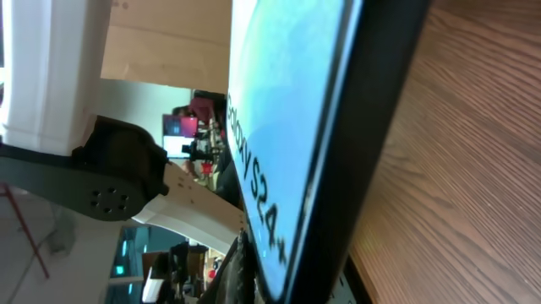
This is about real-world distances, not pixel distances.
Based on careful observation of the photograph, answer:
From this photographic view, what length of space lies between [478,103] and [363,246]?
256 mm

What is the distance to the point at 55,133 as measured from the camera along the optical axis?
21.9cm

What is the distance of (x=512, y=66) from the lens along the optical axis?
242 mm

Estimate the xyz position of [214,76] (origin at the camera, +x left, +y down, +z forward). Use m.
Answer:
(0.161, -0.223, 0.819)

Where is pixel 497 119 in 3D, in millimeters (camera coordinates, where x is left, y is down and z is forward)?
(-212, -29, 251)

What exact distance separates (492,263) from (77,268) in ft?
16.360

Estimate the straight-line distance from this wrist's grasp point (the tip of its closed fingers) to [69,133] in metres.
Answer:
0.213

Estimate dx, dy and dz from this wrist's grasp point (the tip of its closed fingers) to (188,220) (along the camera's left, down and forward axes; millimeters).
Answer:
(91, 46, 221)

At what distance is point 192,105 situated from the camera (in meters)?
3.757

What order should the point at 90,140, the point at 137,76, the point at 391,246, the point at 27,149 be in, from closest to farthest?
the point at 27,149 → the point at 90,140 → the point at 391,246 → the point at 137,76

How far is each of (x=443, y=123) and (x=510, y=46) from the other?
90 millimetres

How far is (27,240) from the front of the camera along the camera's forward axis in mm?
3648

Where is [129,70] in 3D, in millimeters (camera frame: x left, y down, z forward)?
(405, -235, 798)

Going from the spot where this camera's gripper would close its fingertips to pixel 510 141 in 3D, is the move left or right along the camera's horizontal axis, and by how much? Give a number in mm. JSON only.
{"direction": "right", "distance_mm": 214}

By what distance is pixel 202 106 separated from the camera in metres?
3.780

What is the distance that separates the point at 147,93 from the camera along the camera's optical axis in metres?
3.724

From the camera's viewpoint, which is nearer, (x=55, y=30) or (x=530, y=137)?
(x=55, y=30)

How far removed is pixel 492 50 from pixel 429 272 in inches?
9.48

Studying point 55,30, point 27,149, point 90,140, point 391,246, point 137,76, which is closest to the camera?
point 55,30

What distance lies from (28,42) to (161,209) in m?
0.180

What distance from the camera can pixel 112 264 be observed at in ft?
13.428

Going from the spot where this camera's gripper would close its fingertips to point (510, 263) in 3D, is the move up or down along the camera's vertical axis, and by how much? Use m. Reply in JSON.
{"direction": "down", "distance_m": 0.062}

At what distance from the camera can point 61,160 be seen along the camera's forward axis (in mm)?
227

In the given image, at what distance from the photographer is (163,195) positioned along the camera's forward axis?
0.288 metres

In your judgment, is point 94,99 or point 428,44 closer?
point 94,99

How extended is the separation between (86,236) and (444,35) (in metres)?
5.088

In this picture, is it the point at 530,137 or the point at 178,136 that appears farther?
the point at 178,136
